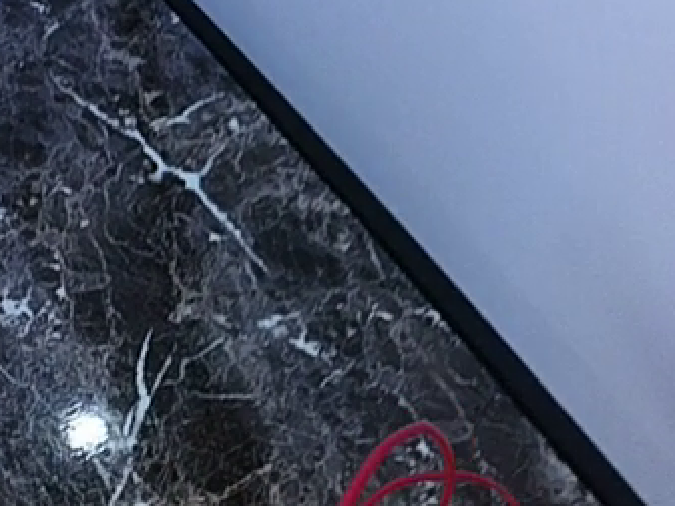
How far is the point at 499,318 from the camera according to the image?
1.497ft

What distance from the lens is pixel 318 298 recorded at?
449 millimetres

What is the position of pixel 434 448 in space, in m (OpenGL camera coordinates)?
(0.057, -0.115, -0.392)

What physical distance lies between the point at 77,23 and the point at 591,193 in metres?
0.506

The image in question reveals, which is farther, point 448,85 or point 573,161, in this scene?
point 448,85

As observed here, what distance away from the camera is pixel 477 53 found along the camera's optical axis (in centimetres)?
37.2

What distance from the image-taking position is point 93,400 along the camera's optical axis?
386mm

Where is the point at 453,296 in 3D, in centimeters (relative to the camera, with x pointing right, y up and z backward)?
(8.1, -3.1, -48.2)

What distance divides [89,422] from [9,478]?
5.9 cm

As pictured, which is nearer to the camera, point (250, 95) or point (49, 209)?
point (49, 209)

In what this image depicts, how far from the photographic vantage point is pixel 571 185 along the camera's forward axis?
0.354 meters

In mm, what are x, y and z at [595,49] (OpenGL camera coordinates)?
(123, 95, -302)

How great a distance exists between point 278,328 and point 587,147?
0.216 m

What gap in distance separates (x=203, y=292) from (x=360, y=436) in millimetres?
139

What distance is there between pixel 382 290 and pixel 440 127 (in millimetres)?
113

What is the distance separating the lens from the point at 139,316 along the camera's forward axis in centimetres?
42.5

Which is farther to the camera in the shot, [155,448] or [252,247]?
[252,247]

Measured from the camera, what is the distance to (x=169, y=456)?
37.1cm

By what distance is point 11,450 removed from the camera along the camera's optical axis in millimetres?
359

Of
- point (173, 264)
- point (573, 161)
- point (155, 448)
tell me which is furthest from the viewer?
point (173, 264)

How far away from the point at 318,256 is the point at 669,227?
0.779 ft

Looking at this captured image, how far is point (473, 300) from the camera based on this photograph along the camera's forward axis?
1.563 feet

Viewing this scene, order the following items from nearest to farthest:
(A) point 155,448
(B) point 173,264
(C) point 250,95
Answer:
(A) point 155,448
(B) point 173,264
(C) point 250,95
